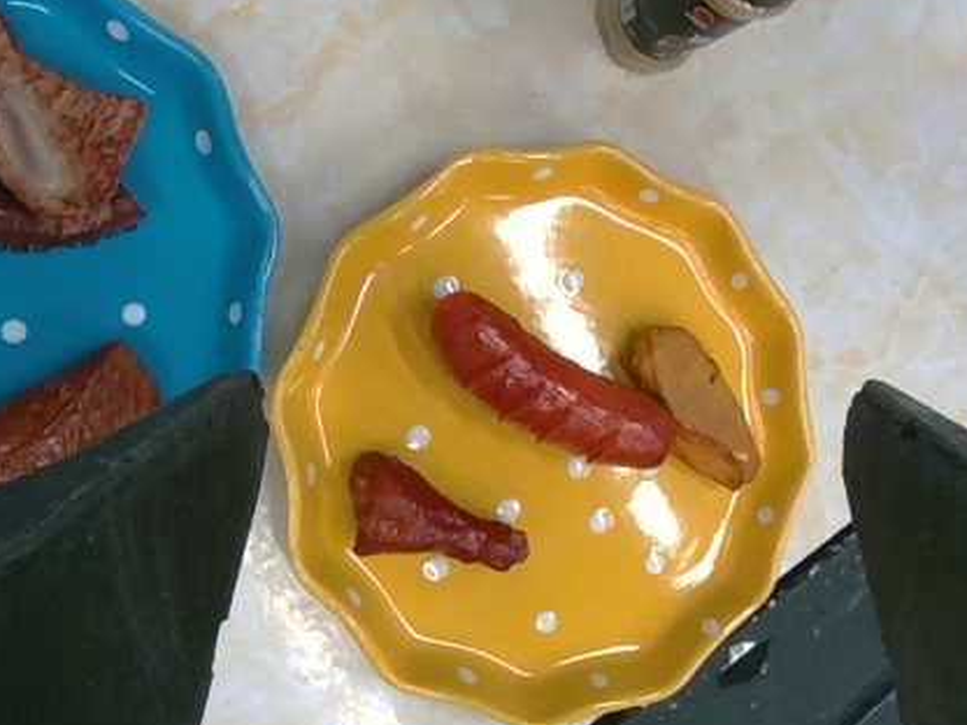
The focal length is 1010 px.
Query: If only a small patch of counter is free, is the red sausage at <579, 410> the better one to put there rather than the yellow plate at <566, 637>?
Result: Yes.
Query: Which one could be packed into the other's tight-fitting case, the yellow plate at <566, 637> or the red sausage?
Result: The red sausage.
